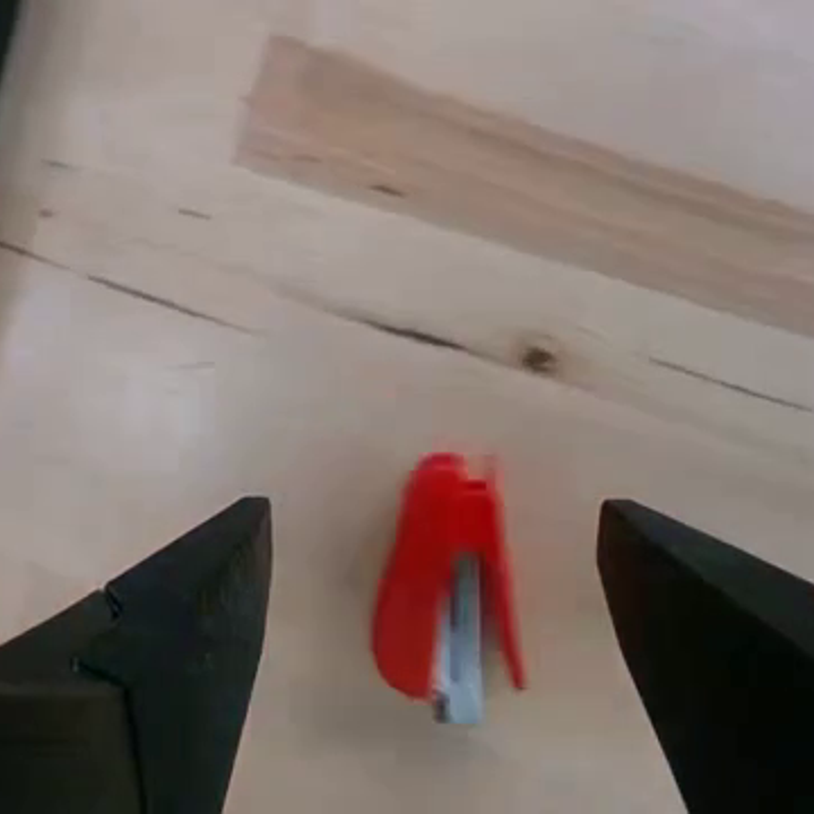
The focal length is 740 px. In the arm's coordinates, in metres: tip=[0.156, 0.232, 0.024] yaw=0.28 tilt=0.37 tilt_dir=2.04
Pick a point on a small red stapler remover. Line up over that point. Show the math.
Small red stapler remover: at (448, 616)
Where the gripper would land: (431, 526)
Gap right in the image ≈ 0.004 m
Gap up in the image ≈ -0.017 m
Image right, in the arm's axes = (cos(yaw), sin(yaw)) = (cos(0.28), sin(0.28)) = (0.961, 0.276)
Image up, in the arm's axes = (-sin(yaw), cos(yaw)) = (-0.276, 0.961)
Move = gap right × image right + gap up × image up = 0.004 × (0.961, 0.276) + (-0.017) × (-0.276, 0.961) = (0.009, -0.015) m
Target = tip + move = (0.156, 0.232) + (0.009, -0.015) = (0.165, 0.217) m
Length of the move = √(0.009² + (-0.015)²) = 0.017 m
Lined up before the move (within 0.02 m)? 0.017 < 0.02, so yes
